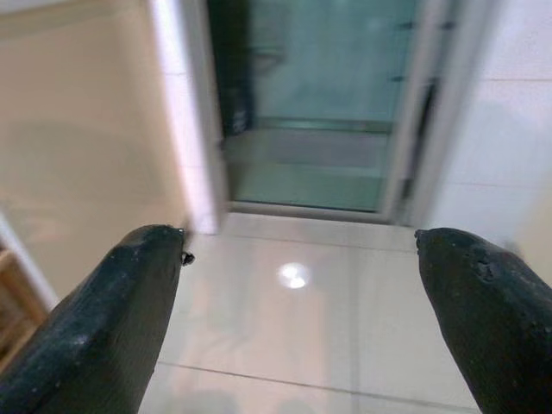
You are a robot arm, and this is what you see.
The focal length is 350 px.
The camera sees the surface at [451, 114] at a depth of 33.4 inches.
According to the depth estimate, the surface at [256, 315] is 35.5 inches from the camera.
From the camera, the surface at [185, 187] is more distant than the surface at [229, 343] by 7.4 inches.
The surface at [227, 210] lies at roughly 47.1 inches from the camera.
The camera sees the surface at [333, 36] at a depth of 34.7 inches.
